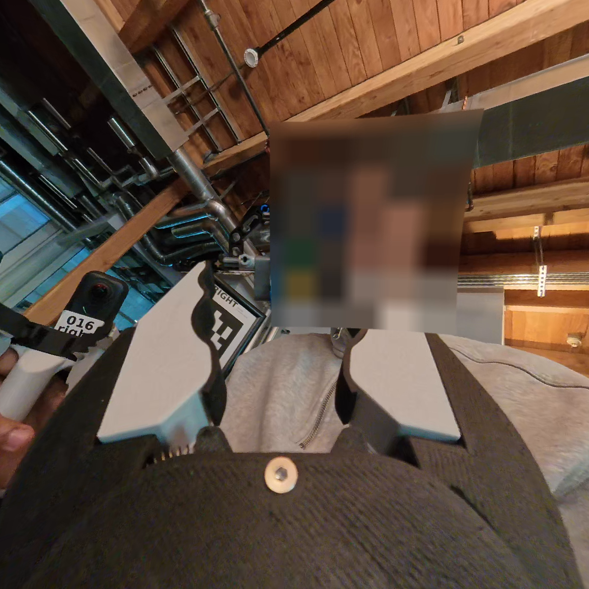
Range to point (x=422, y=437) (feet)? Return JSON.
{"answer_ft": 0.2}
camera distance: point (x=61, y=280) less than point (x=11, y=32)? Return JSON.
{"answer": true}
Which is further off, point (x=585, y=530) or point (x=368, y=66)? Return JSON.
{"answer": "point (x=368, y=66)"}
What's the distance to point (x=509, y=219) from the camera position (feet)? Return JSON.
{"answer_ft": 8.0}
